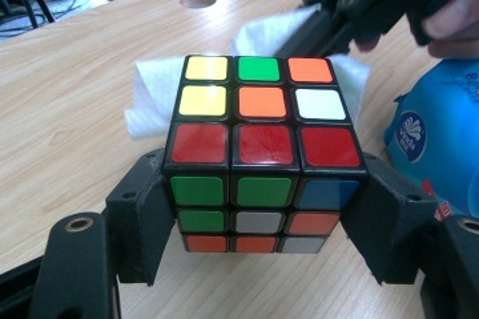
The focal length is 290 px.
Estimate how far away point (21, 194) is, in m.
0.198
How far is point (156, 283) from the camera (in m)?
0.161
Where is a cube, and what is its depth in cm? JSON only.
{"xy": [261, 153], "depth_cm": 7.5}
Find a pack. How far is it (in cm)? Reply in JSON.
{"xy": [459, 153], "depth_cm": 14.3}
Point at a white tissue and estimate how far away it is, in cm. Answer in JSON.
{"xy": [148, 93], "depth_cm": 14.0}
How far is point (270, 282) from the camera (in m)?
0.160
